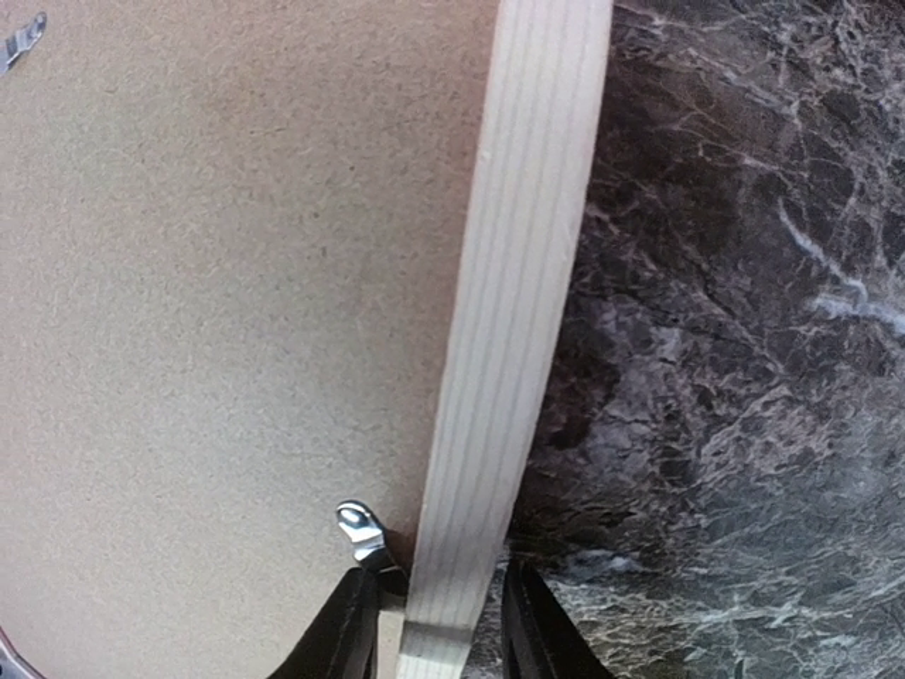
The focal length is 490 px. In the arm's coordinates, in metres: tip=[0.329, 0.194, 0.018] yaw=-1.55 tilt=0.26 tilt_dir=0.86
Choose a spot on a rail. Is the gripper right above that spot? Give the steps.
Rail: pixel (516, 283)
Where the gripper would land: (441, 586)
Gap right in the picture ≈ 0.012 m
Gap up in the picture ≈ 0.065 m
Picture right, in the arm's axes = (cos(yaw), sin(yaw)) = (cos(-1.55), sin(-1.55)) = (0.021, -1.000)
Picture up, in the arm's axes = (-sin(yaw), cos(yaw)) = (1.000, 0.021)
Move = gap right × picture right + gap up × picture up = 0.012 × (0.021, -1.000) + 0.065 × (1.000, 0.021) = (0.065, -0.011) m
Goal = tip + move = (0.329, 0.194) + (0.065, -0.011) = (0.394, 0.183) m
Distance to move = √(0.065² + (-0.011)²) = 0.066 m
Lined up (within 0.02 m)? 0.066 ≥ 0.02, so no
